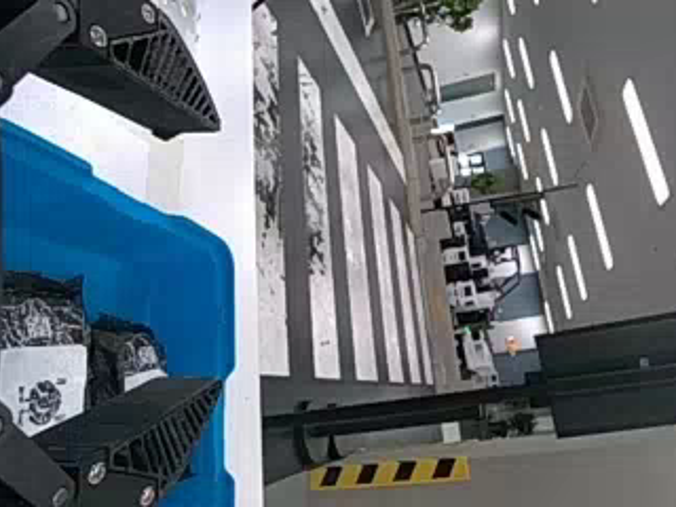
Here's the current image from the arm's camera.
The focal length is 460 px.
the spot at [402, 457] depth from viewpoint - 2.30 m.
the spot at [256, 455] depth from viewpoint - 0.55 m.
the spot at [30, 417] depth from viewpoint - 0.29 m.
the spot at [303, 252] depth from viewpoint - 2.79 m.
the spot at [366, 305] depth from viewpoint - 3.82 m.
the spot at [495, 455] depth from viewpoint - 2.10 m.
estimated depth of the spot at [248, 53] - 0.74 m.
